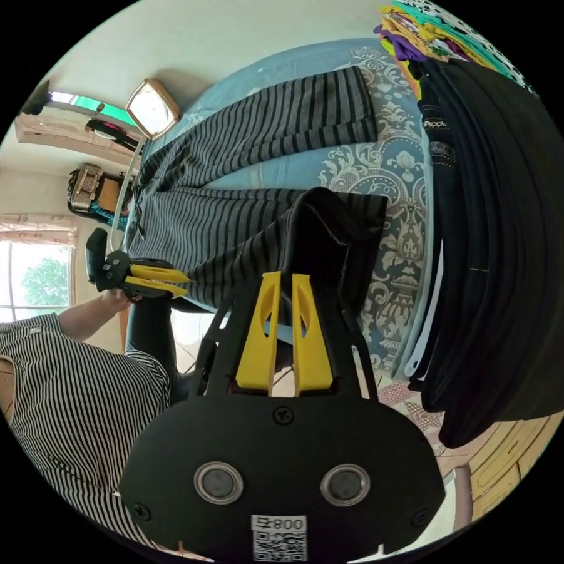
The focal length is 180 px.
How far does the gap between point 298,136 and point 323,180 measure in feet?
0.374

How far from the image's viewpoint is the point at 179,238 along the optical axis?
0.458 metres

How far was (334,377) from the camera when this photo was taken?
0.061 meters

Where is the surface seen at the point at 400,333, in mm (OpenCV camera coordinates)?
(168, 74, 209)

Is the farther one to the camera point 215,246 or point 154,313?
point 154,313

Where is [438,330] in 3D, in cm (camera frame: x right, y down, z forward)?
(16.3, 5.1, 13.5)

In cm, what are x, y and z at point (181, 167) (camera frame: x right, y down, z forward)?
(-35.1, -39.4, 47.3)

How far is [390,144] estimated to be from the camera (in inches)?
8.16

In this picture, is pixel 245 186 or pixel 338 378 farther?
pixel 245 186

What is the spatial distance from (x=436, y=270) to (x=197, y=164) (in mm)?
625

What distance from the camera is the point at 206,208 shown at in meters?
0.384

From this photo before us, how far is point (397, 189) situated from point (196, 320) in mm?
1434

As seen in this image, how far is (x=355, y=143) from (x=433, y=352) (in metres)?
0.333

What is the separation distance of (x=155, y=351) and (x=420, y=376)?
27.44 inches

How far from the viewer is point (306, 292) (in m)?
0.100

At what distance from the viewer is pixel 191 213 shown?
41.7 cm

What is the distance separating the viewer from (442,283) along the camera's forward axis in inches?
5.39

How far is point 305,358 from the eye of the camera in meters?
0.068

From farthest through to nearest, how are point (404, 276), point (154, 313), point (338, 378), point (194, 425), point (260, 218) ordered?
point (154, 313), point (260, 218), point (404, 276), point (338, 378), point (194, 425)

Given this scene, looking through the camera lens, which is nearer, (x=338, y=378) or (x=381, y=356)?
(x=338, y=378)

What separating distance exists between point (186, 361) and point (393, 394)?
158.3 centimetres

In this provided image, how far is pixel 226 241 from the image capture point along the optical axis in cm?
34.5

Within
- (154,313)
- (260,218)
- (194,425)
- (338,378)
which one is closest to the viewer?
(194,425)
